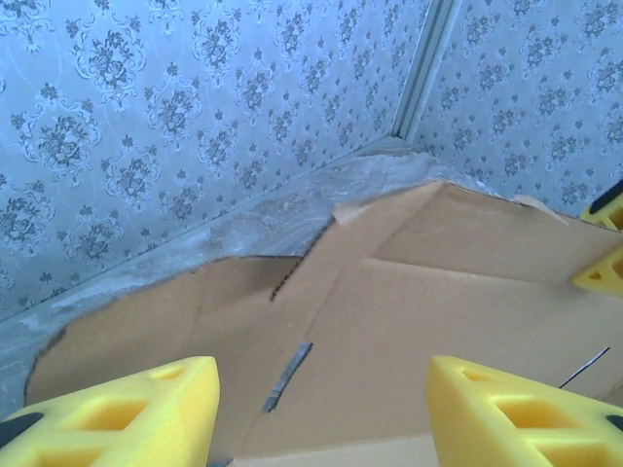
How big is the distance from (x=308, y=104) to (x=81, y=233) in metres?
0.359

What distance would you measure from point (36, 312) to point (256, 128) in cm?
33.8

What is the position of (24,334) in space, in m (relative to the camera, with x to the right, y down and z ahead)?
(-0.291, 0.100, 0.377)

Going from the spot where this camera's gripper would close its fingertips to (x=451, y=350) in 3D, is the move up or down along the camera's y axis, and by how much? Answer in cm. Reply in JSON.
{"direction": "down", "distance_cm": 3.1}

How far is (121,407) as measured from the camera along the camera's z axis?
2.80 inches

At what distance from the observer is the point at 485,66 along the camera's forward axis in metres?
0.706

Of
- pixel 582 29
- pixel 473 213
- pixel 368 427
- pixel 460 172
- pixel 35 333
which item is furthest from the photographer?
pixel 460 172

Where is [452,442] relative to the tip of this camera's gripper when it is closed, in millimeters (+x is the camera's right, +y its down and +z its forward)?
(26, 7, -16)

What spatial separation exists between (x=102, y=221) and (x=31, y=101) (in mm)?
147

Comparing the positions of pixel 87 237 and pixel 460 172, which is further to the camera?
pixel 460 172

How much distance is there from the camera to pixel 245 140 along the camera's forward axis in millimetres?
528

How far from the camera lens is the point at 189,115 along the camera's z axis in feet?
1.428

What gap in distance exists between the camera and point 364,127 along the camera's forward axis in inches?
29.81

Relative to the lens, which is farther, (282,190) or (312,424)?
(282,190)

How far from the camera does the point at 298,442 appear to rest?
240mm

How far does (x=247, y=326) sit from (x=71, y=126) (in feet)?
1.037

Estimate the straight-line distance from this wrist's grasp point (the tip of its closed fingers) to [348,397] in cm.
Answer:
14.0

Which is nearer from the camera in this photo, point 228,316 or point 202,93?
point 228,316

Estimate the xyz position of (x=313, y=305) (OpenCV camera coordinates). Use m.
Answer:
(-0.001, 0.028, 0.148)

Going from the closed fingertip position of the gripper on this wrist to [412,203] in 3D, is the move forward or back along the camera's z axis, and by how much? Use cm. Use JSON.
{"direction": "forward", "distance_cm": 2.1}

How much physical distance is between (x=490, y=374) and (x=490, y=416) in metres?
0.017

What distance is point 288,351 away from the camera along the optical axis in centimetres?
16.4

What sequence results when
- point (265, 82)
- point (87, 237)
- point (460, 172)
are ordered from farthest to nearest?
1. point (460, 172)
2. point (265, 82)
3. point (87, 237)

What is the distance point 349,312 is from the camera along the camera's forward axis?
161mm

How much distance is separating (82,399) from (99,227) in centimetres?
41.1

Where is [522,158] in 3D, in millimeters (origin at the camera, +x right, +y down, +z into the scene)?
(396, -146, 730)

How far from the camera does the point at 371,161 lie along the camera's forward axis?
2.391 feet
